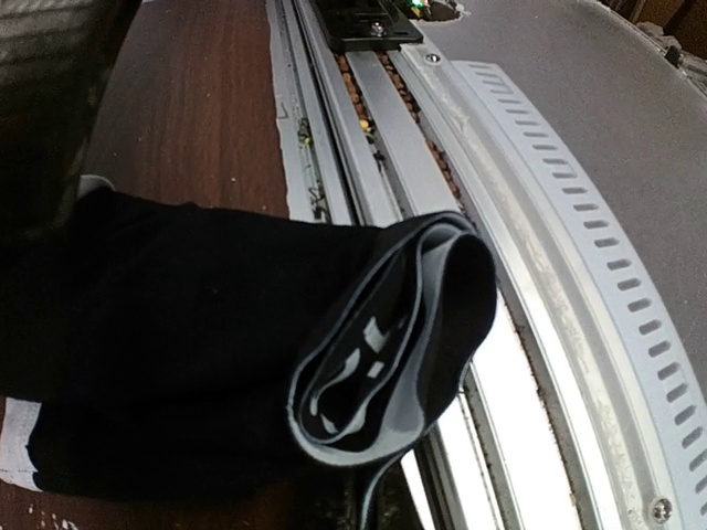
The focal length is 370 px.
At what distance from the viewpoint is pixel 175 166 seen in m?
0.163

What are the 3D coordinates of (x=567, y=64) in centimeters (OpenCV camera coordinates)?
(18.1, -18.7, 26.0)

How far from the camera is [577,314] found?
0.134 metres

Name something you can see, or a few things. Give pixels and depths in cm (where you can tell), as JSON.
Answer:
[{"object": "black underwear", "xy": [199, 331]}, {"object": "metal rail", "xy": [530, 221], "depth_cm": 15.7}, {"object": "grey waistband", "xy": [376, 364], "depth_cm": 9.4}]

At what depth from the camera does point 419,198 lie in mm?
161

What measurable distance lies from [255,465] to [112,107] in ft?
0.768

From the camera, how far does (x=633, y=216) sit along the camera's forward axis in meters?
0.167

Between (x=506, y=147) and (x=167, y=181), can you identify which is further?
(x=506, y=147)

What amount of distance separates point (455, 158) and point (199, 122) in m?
0.140

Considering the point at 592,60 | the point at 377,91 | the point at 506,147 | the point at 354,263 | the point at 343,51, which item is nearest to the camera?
the point at 354,263

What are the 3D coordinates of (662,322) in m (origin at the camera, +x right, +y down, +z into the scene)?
(0.139, 0.022, 0.134)

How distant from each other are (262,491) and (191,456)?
24 millimetres

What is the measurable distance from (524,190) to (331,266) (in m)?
0.107

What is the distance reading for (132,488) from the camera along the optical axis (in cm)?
8.6

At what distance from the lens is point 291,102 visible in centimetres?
19.5

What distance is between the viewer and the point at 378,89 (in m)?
0.204

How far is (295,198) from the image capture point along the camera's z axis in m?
0.158

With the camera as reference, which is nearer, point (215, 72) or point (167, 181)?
point (167, 181)
